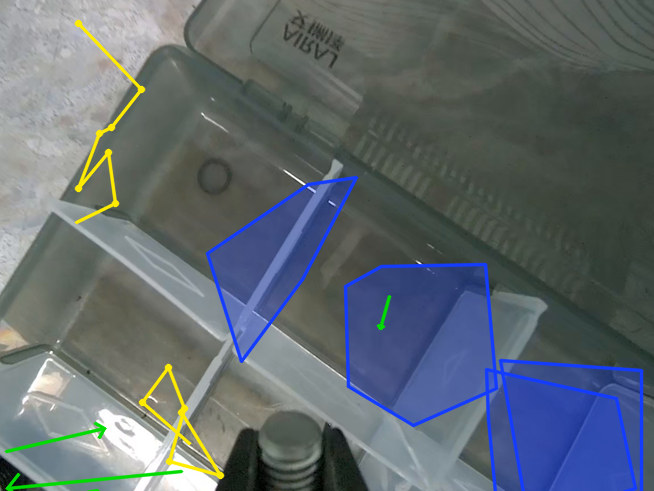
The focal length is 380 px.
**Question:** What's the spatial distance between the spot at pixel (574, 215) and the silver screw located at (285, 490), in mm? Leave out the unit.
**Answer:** 172

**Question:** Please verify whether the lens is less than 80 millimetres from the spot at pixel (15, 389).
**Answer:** Nope.

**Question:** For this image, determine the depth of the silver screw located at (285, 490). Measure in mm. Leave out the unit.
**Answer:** 73

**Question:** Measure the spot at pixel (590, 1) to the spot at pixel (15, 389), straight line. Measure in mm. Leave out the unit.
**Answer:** 287

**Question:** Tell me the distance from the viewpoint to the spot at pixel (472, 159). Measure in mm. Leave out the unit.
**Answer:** 182

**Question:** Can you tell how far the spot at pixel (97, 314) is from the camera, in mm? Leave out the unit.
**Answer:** 168

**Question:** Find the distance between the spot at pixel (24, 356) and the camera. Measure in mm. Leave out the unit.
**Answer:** 146

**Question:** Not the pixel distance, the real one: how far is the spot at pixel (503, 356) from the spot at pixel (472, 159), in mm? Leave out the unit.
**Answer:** 91

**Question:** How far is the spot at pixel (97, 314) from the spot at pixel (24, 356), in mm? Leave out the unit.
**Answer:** 31

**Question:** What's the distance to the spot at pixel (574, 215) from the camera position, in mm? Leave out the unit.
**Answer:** 185

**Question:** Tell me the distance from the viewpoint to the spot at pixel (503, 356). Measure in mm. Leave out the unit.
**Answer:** 124

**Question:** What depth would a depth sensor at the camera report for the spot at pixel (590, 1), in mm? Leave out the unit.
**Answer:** 188

